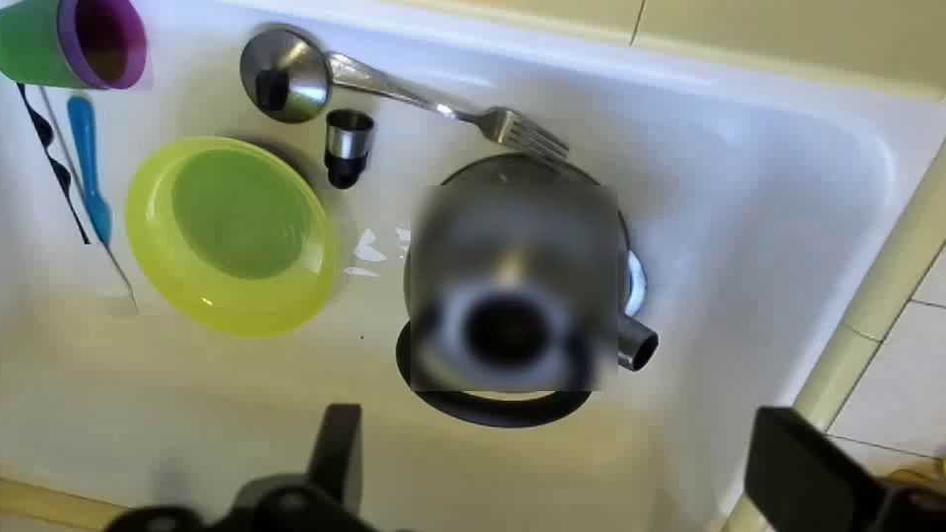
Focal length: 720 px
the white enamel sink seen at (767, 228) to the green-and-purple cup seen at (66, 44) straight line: 53.0 cm.
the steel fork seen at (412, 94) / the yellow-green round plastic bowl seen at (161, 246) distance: 25.9 cm.
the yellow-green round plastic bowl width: 18.8 cm.
